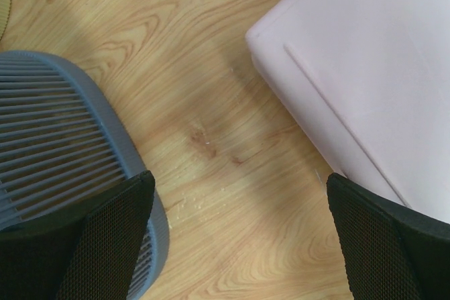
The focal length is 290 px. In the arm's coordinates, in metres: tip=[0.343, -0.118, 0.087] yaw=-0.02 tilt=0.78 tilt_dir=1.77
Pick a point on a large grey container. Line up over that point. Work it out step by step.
Large grey container: at (43, 149)
Where the gripper would land: (261, 155)
Gap right in the picture ≈ -0.125 m
Gap up in the picture ≈ 0.007 m
Picture right, in the arm's axes = (cos(yaw), sin(yaw)) = (cos(-0.02), sin(-0.02)) = (1.000, -0.020)
Picture up, in the arm's axes = (-sin(yaw), cos(yaw)) = (0.020, 1.000)
Move = gap right · picture right + gap up · picture up = -0.125 · (1.000, -0.020) + 0.007 · (0.020, 1.000) = (-0.125, 0.009) m
New position = tip + move = (0.343, -0.118) + (-0.125, 0.009) = (0.218, -0.109) m
Distance to move = √((-0.125)² + 0.009²) = 0.125 m
Lined up before the move (within 0.02 m)? 0.125 ≥ 0.02, so no
